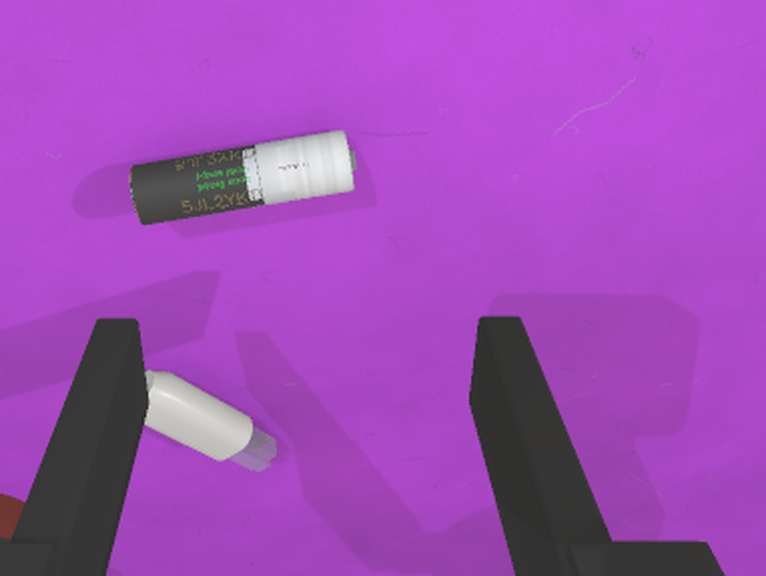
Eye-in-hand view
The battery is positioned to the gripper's left.
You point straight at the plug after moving 1.2 in to the left and 2.6 in down.
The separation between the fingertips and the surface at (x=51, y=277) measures 3.2 in.
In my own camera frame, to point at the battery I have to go up.
